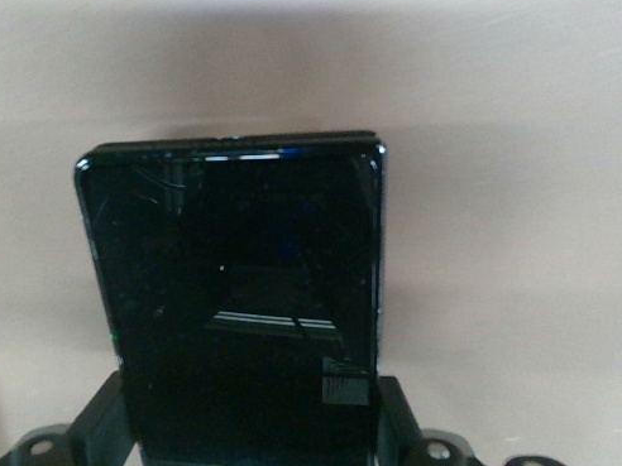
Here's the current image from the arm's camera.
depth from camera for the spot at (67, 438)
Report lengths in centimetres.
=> approximately 11.4 cm
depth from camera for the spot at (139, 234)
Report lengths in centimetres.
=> approximately 11.8 cm
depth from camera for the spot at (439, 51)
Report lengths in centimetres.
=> approximately 14.2 cm
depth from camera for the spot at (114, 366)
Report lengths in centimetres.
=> approximately 19.2 cm
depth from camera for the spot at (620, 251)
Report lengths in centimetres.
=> approximately 17.0 cm
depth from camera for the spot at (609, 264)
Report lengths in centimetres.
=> approximately 17.2 cm
